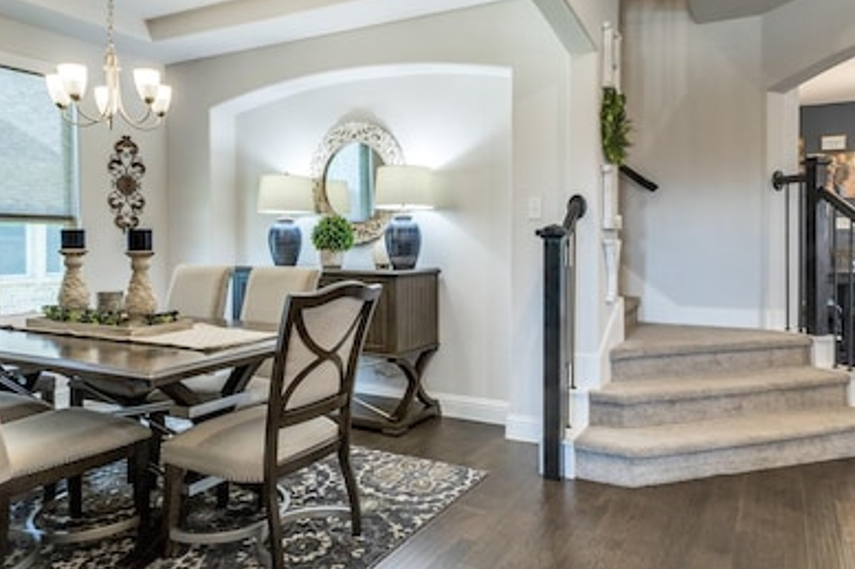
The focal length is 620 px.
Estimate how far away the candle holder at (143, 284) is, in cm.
280.2
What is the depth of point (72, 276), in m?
2.951
